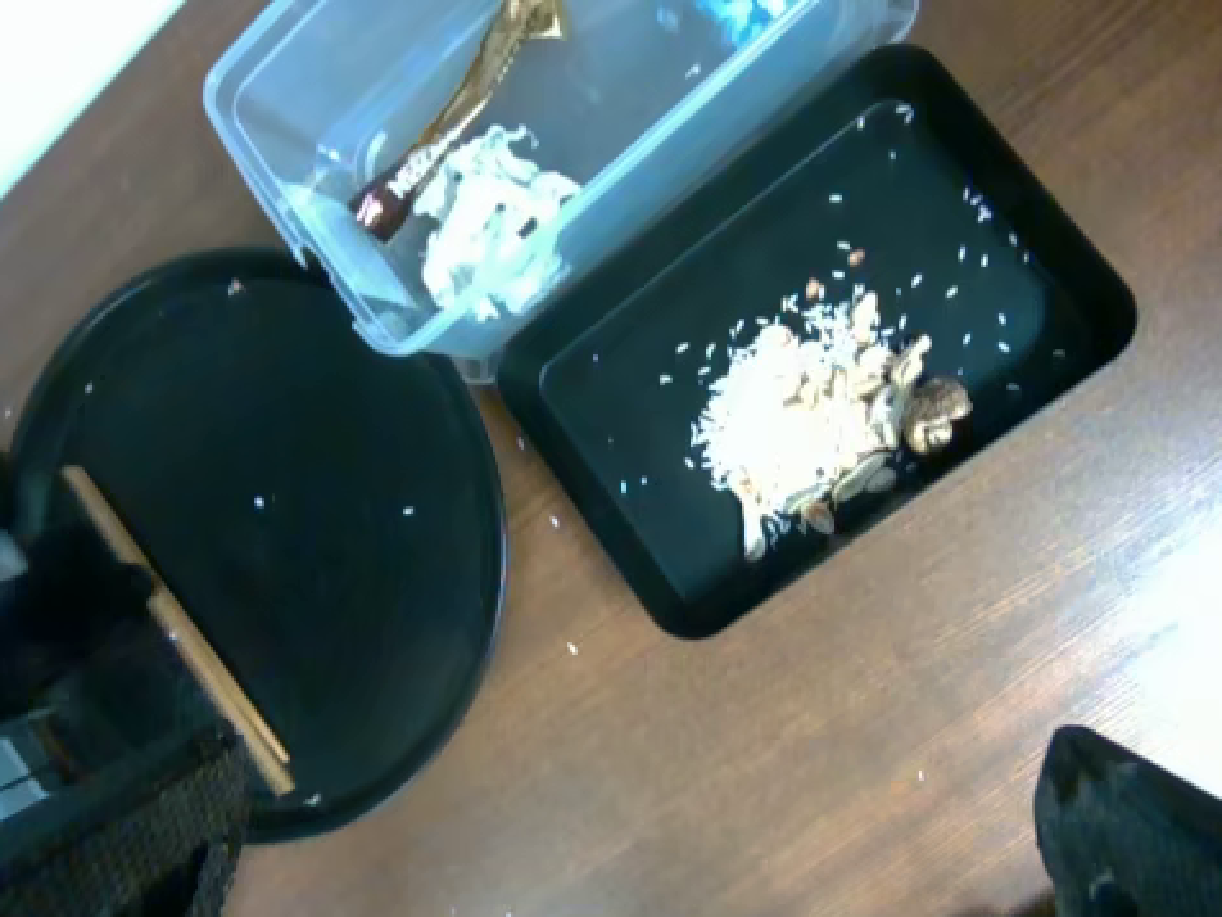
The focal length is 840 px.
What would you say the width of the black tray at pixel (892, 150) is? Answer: 7.6 inches.
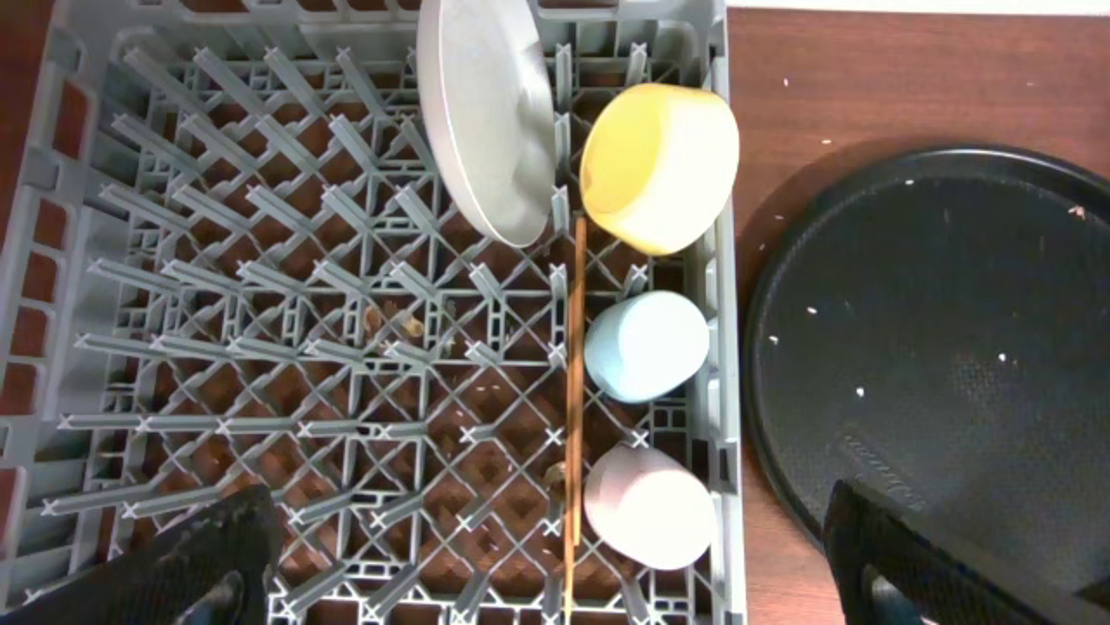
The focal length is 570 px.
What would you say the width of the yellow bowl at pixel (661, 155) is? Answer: 4.2 inches.
